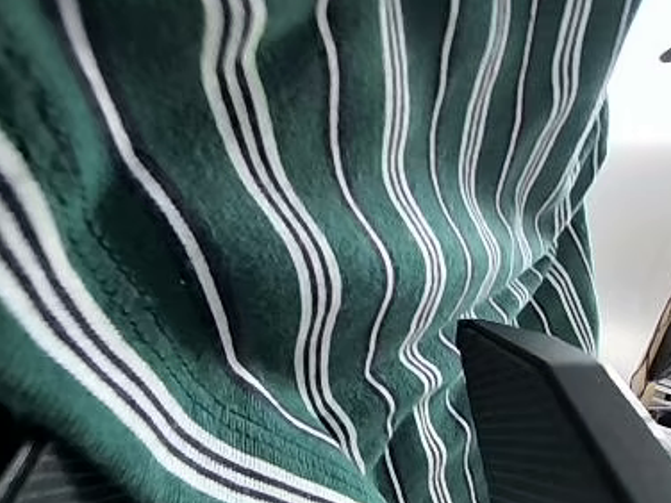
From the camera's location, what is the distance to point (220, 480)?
0.082m

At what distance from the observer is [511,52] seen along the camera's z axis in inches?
5.72

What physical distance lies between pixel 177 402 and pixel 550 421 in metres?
0.051

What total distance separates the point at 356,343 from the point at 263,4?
6.7 centimetres

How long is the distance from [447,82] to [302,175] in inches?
2.01

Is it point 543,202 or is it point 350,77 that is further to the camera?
point 543,202

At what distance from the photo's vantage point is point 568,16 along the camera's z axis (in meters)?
0.161

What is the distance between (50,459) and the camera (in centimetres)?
6.1

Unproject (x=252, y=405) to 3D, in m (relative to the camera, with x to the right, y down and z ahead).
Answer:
(-0.015, 0.027, 0.093)

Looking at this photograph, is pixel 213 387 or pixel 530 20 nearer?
pixel 213 387

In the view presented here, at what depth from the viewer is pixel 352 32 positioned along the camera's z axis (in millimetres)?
97

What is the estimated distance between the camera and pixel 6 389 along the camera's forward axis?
62 mm

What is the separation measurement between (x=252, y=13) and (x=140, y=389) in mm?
56

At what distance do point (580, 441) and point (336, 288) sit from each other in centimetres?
5.3

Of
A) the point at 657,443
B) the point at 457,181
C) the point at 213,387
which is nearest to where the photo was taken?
the point at 657,443

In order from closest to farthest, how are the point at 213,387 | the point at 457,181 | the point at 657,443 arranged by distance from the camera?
the point at 657,443
the point at 213,387
the point at 457,181

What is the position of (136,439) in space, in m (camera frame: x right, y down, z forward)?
(-0.026, 0.025, 0.069)

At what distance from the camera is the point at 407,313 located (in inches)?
4.96

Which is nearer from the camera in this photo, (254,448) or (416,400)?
(254,448)

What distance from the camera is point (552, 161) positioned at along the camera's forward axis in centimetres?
18.1

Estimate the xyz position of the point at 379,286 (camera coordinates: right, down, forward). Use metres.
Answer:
(0.009, 0.007, 0.114)

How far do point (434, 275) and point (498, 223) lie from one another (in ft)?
0.155

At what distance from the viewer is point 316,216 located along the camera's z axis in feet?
0.321
